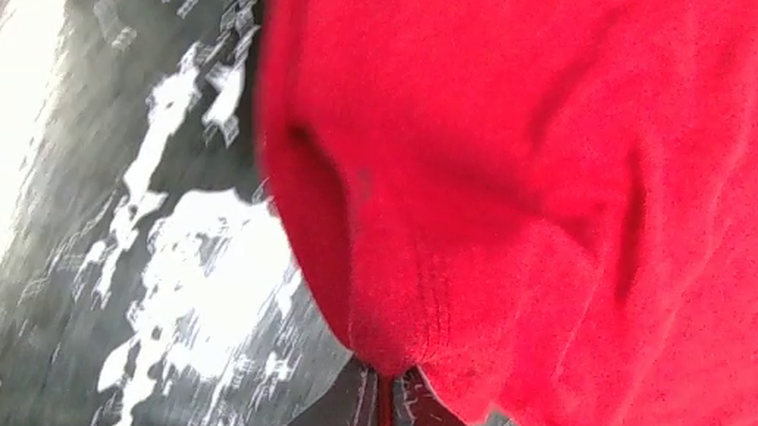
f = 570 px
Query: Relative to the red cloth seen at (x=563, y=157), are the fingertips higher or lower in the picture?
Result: lower
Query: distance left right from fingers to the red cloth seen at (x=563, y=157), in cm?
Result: right: 7.0 centimeters
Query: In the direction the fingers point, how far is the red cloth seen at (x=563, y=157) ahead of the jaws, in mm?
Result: approximately 109 millimeters
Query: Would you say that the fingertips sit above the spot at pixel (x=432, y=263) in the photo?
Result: no
